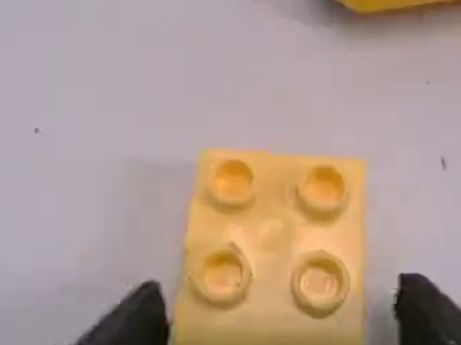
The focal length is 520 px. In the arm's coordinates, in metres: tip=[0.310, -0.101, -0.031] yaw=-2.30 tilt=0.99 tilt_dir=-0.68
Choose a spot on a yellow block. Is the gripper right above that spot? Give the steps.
Yellow block: pixel (267, 331)
Where the gripper would land: (283, 305)
Offset right in the picture ≈ -0.002 m
Offset up in the picture ≈ -0.006 m
Picture right, in the arm's axes = (cos(yaw), sin(yaw)) = (cos(-2.30), sin(-2.30)) = (-0.666, -0.746)
Picture up, in the arm's axes = (-sin(yaw), cos(yaw)) = (0.746, -0.666)
Move = offset right × picture right + offset up × picture up = -0.002 × (-0.666, -0.746) + (-0.006) × (0.746, -0.666) = (-0.003, 0.005) m
Goal = tip + move = (0.310, -0.101) + (-0.003, 0.005) = (0.307, -0.096) m
Length of the move = √((-0.003)² + 0.005²) = 0.006 m
Lined up (within 0.02 m)? 0.006 < 0.02, so yes
